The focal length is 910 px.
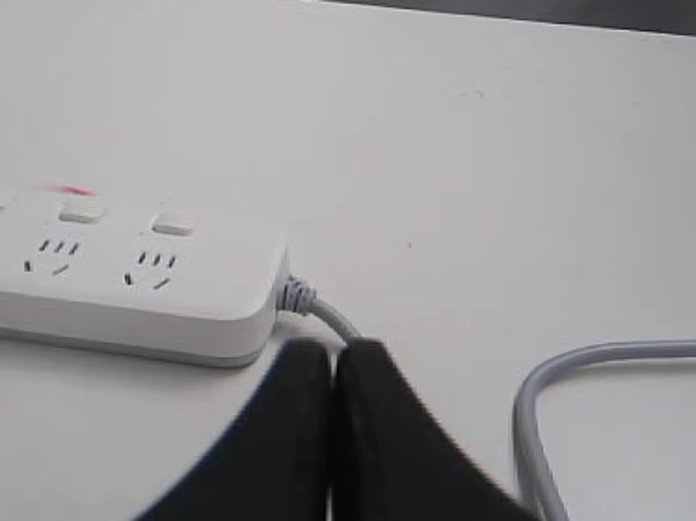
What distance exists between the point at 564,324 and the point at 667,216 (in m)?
0.11

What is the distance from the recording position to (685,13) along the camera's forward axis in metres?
1.22

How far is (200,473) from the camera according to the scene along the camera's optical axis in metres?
0.08

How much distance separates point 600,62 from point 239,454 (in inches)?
23.09

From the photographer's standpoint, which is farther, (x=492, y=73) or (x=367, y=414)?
(x=492, y=73)

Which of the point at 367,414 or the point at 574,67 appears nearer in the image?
the point at 367,414

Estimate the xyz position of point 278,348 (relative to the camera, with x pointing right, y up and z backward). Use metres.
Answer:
(-0.029, -0.037, -0.384)

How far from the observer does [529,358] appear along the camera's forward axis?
38.8cm

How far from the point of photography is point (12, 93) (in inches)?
21.34

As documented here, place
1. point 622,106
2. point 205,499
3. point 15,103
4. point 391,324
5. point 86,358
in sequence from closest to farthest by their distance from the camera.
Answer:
point 205,499 < point 86,358 < point 391,324 < point 15,103 < point 622,106

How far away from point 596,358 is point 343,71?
0.28m

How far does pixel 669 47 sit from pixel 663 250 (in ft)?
0.82

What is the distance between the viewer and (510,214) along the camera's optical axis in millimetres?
472

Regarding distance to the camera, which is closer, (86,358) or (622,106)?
(86,358)

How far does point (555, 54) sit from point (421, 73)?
10.3cm

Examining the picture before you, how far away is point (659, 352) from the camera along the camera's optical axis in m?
0.40

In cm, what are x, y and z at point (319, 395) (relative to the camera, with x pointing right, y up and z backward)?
(-0.3, -1.5, -10.1)

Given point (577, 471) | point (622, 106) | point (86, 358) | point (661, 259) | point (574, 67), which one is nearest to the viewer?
point (577, 471)

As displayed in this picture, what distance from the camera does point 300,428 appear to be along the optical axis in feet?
0.30

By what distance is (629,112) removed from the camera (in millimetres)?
567

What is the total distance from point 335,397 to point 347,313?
30.2cm

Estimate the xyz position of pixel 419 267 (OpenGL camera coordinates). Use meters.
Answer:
(0.034, -0.003, -0.432)

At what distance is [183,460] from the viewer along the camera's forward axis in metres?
0.34
